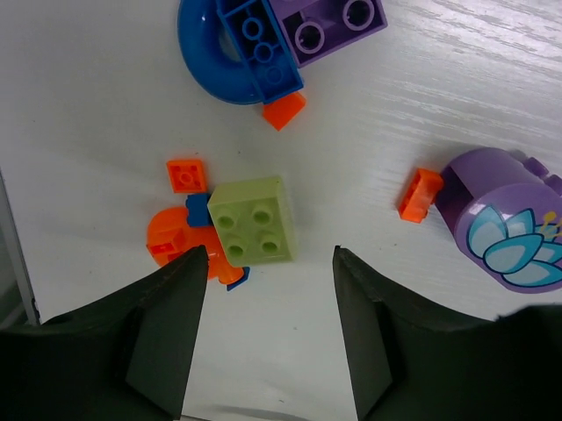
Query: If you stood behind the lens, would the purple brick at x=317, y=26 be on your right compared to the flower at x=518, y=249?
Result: no
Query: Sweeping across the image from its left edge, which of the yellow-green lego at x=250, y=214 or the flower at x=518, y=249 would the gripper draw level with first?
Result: the yellow-green lego
